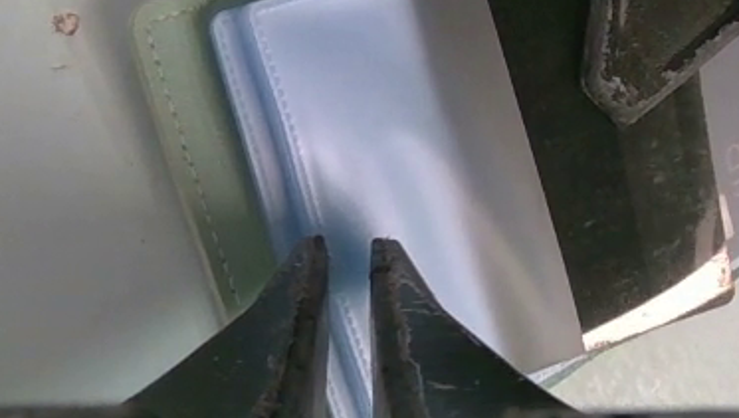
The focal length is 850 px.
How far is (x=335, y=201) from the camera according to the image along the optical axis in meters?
0.153

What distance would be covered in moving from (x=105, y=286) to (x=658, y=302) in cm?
11.6

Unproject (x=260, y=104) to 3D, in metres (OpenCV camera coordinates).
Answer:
(-0.019, -0.018, 0.146)

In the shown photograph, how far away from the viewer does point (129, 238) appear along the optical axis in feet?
0.467

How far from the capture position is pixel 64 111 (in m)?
0.136

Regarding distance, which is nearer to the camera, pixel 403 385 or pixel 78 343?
pixel 403 385

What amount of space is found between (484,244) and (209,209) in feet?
0.183

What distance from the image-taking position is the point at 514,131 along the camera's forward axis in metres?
0.169

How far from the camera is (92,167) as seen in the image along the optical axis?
0.139 m

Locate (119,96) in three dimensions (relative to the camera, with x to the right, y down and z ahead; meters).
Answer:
(-0.042, -0.019, 0.141)

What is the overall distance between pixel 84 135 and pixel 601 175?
102 mm

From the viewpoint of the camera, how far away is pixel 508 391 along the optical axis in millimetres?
83

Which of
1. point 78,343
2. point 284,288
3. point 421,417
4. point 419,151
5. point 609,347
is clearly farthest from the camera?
point 609,347

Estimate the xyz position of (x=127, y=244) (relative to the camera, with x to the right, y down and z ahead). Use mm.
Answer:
(-41, 6, 142)

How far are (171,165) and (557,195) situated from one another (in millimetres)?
78

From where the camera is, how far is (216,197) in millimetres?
147

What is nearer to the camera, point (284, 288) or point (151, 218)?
point (284, 288)

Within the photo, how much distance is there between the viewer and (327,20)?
15.1 centimetres

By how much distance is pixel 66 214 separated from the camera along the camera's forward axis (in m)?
0.137

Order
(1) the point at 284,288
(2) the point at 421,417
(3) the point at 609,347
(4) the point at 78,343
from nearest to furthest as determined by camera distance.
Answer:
(2) the point at 421,417
(1) the point at 284,288
(4) the point at 78,343
(3) the point at 609,347

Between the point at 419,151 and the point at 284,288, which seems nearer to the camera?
the point at 284,288
